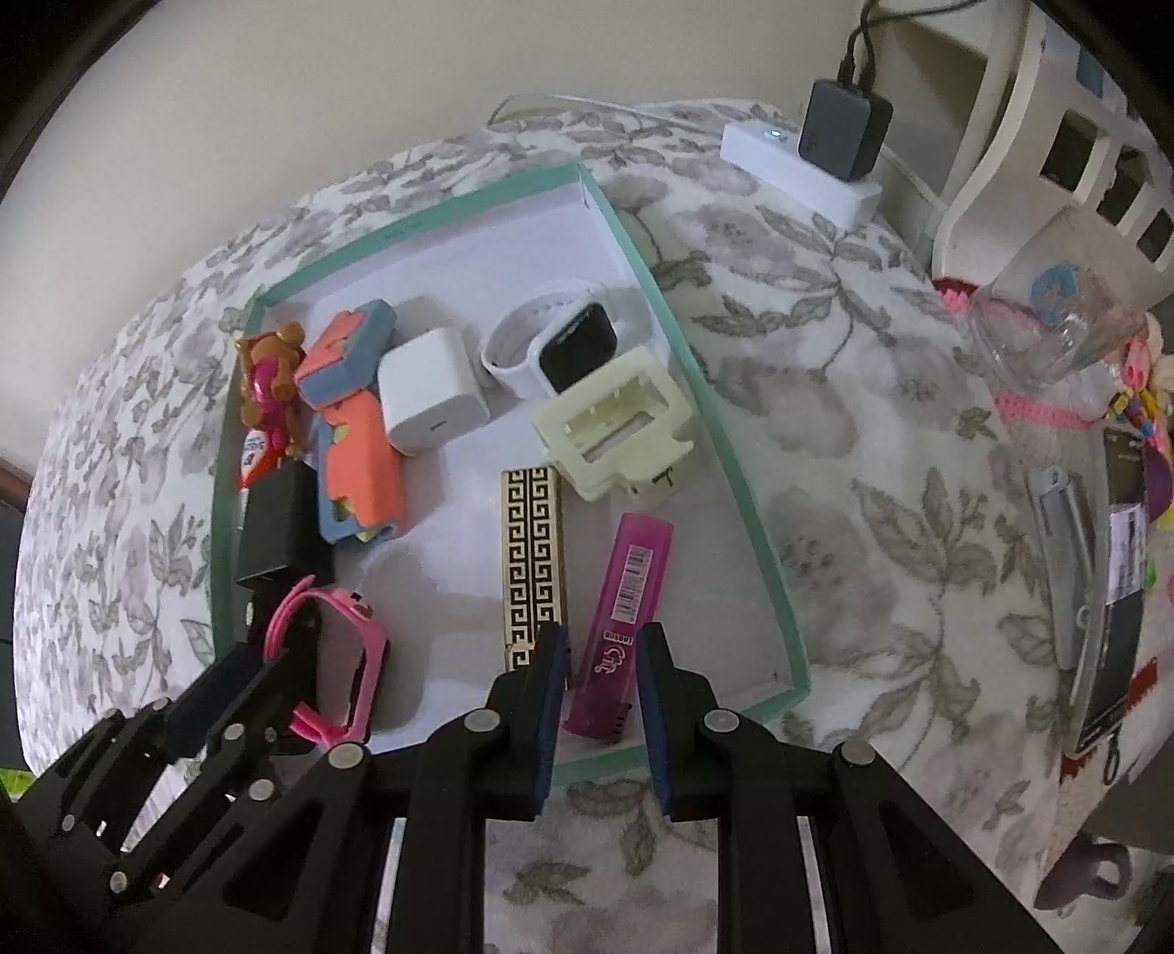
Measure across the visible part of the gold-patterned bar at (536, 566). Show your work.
Physical span: about 2.2 cm
Edge pixels: (501, 568), (563, 566)
Span in the image = sqrt((563 - 501)^2 + (568 - 566)^2) = 62 px
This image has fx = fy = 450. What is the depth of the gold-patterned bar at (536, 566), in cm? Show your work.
Depth = focal length * physical span / span in the image = 450 * 2.2 / 62 = 16.0 cm
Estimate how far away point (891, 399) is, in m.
0.18
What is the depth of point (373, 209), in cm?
26.8
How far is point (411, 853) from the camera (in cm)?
4.5
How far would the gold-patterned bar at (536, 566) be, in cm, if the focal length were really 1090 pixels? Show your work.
Depth = focal length * physical span / span in the image = 1090 * 2.2 / 62 = 38.7 cm
